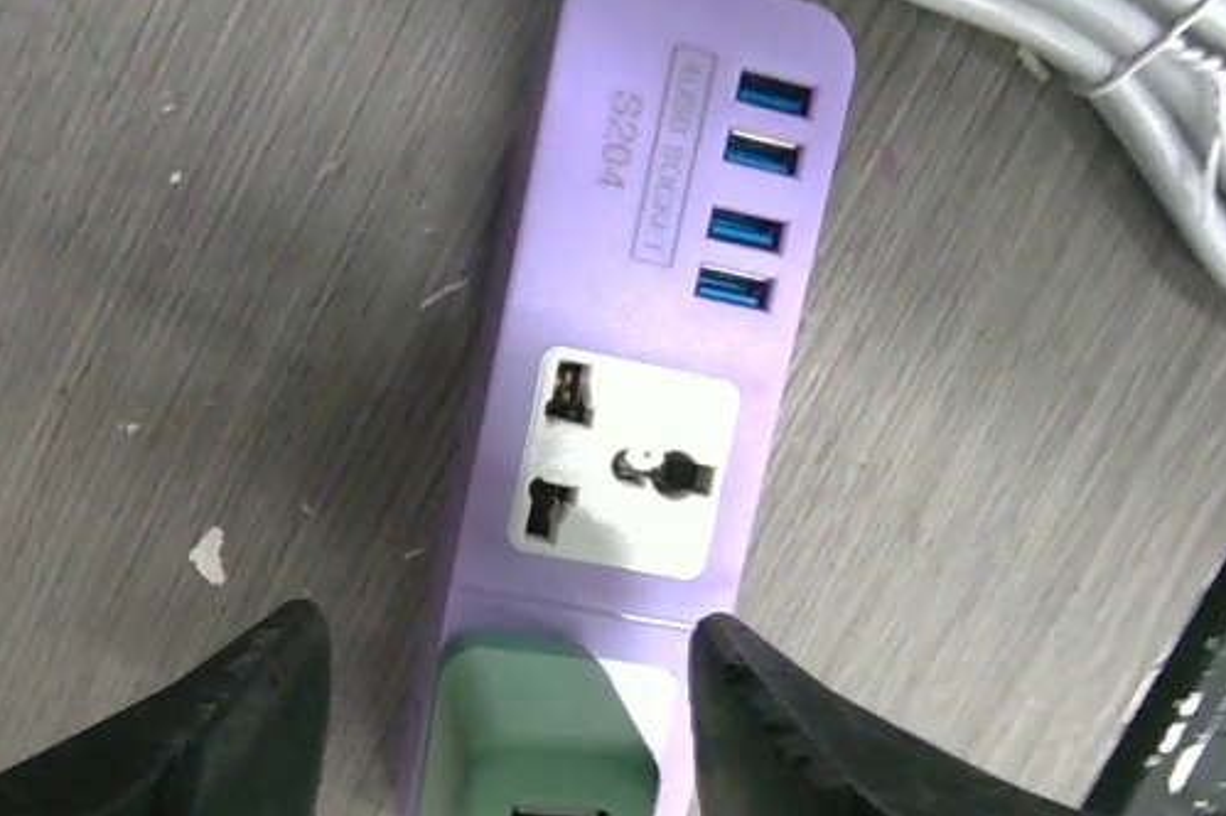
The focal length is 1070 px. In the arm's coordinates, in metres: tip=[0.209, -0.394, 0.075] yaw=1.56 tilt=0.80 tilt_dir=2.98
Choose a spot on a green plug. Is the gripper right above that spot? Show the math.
Green plug: at (541, 775)
Going straight down, the gripper lands at: (486, 608)
Error right in the picture ≈ 0.001 m
Error up in the picture ≈ -0.013 m
Picture right, in the arm's axes = (cos(yaw), sin(yaw)) = (cos(1.56), sin(1.56)) = (0.011, 1.000)
Picture up, in the arm's axes = (-sin(yaw), cos(yaw)) = (-1.000, 0.011)
Move = error right × picture right + error up × picture up = 0.001 × (0.011, 1.000) + (-0.013) × (-1.000, 0.011) = (0.013, 0.001) m
New position = tip + move = (0.209, -0.394) + (0.013, 0.001) = (0.222, -0.393) m
Length of the move = √(0.013² + 0.001²) = 0.013 m
Lined up (within 0.02 m)? 0.013 < 0.02, so yes
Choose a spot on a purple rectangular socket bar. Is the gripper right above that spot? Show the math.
Purple rectangular socket bar: at (701, 72)
Going straight down, the gripper lands at: (486, 608)
Error right in the picture ≈ 0.033 m
Error up in the picture ≈ 0.084 m
Picture right, in the arm's axes = (cos(yaw), sin(yaw)) = (cos(1.56), sin(1.56)) = (0.011, 1.000)
Picture up, in the arm's axes = (-sin(yaw), cos(yaw)) = (-1.000, 0.011)
Move = error right × picture right + error up × picture up = 0.033 × (0.011, 1.000) + 0.084 × (-1.000, 0.011) = (-0.084, 0.034) m
New position = tip + move = (0.209, -0.394) + (-0.084, 0.034) = (0.125, -0.360) m
Length of the move = √((-0.084)² + 0.034²) = 0.091 m
Lined up (within 0.02 m)? 0.091 ≥ 0.02, so no
